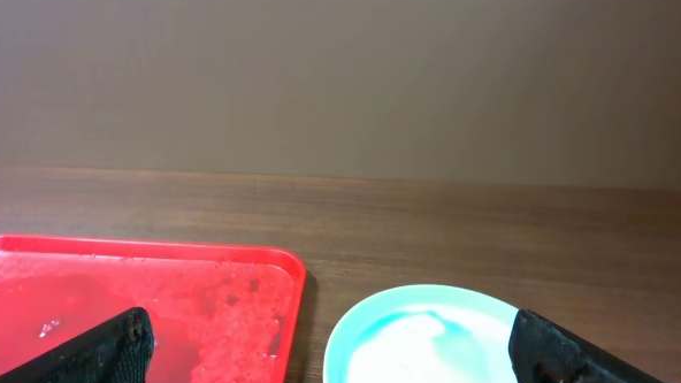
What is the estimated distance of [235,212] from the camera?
51.9 cm

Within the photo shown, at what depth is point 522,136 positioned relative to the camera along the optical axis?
1.910 ft

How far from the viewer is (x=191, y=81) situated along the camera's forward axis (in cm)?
57.6

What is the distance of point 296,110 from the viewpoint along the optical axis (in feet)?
1.928

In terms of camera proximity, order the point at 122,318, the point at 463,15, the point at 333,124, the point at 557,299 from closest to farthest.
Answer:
1. the point at 122,318
2. the point at 557,299
3. the point at 463,15
4. the point at 333,124

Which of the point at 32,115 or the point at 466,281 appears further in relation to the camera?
the point at 32,115

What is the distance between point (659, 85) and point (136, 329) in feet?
2.303

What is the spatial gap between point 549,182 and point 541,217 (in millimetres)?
124

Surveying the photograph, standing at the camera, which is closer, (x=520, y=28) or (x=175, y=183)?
(x=520, y=28)

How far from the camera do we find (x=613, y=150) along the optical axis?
1.914 feet

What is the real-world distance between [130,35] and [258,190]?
30.3 centimetres

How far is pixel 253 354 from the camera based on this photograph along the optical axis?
0.301 meters

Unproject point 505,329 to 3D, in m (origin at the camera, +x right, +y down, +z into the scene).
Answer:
(0.141, 0.118, 0.322)

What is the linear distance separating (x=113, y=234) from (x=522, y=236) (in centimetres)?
51.9

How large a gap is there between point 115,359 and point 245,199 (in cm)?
48.7

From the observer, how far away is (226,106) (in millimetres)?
591

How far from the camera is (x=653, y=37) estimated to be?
1.683ft

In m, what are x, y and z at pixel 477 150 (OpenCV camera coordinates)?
(0.218, -0.066, 0.597)

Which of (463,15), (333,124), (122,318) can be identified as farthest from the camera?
(333,124)

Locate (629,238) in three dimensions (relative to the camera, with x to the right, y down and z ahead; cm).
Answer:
(36.5, 5.9, 47.6)

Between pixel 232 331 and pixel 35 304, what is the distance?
0.201 metres

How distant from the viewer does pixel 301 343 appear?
317 mm

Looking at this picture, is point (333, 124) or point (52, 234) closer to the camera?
point (52, 234)
